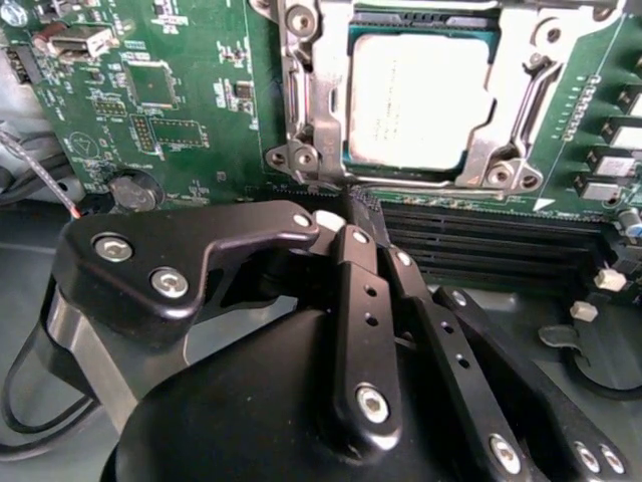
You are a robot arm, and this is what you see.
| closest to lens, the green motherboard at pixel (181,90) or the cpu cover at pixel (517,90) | The cpu cover. |
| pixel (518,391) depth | 9.1cm. |
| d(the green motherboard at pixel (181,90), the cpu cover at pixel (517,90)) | 11.2cm. |
